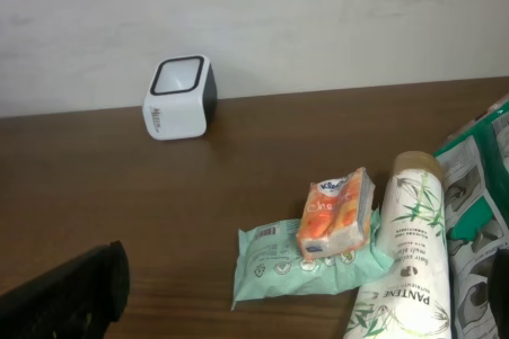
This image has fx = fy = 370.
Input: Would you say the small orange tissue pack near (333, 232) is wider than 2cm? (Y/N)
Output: Y
